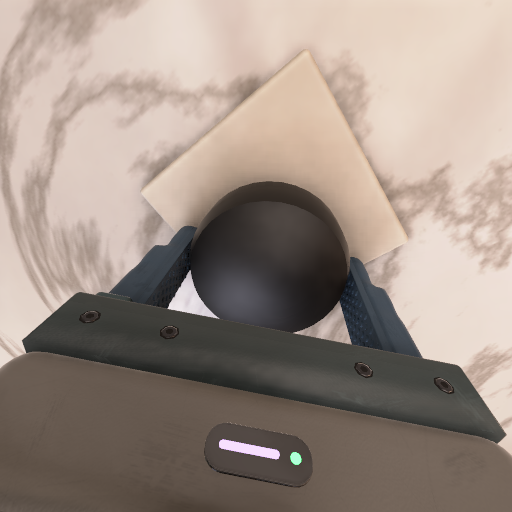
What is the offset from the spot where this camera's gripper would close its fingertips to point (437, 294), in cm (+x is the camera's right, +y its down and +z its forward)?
(10.6, 2.4, 0.7)

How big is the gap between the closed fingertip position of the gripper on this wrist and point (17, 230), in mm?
165

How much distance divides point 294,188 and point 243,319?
0.073 metres

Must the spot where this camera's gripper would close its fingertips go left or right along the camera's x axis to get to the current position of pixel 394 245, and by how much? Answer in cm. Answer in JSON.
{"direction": "right", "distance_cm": 7.0}

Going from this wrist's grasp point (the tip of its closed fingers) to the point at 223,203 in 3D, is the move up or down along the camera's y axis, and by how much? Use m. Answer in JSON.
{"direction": "up", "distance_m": 0.025}

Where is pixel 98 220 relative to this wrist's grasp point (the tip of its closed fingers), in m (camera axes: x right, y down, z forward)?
(-0.106, -0.022, 0.006)

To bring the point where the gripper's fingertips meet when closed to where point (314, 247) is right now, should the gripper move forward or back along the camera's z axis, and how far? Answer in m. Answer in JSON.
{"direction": "back", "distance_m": 0.039}

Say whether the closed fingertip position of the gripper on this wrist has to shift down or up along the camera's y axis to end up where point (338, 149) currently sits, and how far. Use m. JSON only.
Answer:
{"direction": "up", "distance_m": 0.052}

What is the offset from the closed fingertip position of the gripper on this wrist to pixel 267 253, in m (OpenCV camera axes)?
(-0.003, -0.001, -0.039)

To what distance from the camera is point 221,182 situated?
0.146 meters

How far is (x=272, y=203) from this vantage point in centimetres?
12.2

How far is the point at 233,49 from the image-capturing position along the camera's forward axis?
12.2 centimetres

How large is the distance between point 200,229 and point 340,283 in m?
0.075

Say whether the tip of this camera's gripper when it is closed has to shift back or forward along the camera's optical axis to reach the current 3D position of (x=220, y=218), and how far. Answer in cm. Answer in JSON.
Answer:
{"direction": "back", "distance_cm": 3.7}

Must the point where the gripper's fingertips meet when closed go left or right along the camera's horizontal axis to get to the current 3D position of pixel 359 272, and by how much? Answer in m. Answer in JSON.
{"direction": "right", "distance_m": 0.046}

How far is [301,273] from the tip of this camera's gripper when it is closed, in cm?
3.9

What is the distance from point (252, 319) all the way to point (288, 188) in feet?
0.229

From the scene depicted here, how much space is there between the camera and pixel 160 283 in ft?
0.357

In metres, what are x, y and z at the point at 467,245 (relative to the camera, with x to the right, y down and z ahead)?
(0.120, -0.006, 0.154)

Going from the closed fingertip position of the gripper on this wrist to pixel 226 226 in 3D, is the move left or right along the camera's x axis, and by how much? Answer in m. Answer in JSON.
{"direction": "left", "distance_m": 0.021}
